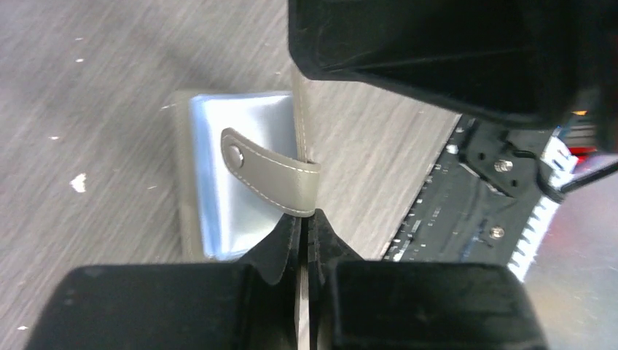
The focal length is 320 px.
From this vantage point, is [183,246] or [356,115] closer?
[183,246]

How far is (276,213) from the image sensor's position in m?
0.205

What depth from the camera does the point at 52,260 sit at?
172 millimetres

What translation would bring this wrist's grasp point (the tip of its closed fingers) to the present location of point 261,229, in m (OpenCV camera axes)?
(-0.027, 0.016, 0.054)

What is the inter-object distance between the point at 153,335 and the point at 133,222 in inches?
6.98

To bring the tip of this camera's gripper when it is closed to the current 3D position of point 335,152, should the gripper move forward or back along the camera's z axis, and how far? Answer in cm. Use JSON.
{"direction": "forward", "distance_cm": 6.9}

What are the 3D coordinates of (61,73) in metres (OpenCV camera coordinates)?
(-0.135, -0.056, 0.170)

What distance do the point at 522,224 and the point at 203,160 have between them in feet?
0.857

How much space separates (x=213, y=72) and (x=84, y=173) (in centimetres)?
9.3

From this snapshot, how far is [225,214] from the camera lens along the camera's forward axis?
19.8 centimetres

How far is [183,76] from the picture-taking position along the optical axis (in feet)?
0.618

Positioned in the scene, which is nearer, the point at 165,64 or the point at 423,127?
the point at 165,64

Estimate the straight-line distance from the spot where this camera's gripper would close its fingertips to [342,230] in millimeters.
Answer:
80

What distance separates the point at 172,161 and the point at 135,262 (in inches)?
2.49

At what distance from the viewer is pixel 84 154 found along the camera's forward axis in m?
0.175

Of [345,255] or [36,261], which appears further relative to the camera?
[36,261]

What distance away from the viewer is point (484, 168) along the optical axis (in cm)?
24.7

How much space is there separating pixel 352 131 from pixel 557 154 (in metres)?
0.203

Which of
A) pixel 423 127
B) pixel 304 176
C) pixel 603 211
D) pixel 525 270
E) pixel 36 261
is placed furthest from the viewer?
pixel 603 211

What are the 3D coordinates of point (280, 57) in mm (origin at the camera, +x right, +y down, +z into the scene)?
(-19, -77, 205)

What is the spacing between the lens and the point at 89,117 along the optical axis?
17.5 cm

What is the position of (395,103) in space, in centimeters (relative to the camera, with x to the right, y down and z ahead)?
(6.3, -5.3, 23.1)

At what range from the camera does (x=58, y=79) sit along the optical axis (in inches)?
6.69

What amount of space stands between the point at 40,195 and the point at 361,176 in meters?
0.192

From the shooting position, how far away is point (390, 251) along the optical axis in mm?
234

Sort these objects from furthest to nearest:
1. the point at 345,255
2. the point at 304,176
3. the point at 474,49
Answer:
the point at 304,176, the point at 345,255, the point at 474,49

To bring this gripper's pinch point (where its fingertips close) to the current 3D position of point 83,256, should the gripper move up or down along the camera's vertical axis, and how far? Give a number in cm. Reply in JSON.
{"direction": "down", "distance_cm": 2.7}
